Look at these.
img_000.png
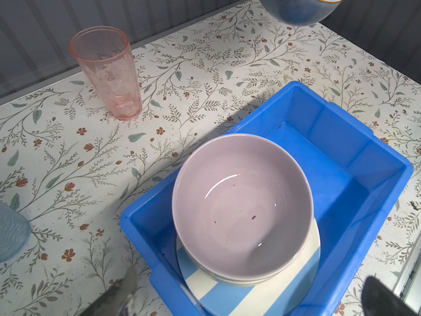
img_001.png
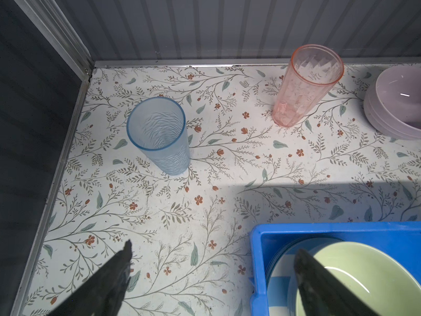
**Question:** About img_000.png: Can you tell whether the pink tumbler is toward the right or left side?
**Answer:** left

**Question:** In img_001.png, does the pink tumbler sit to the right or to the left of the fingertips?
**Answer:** right

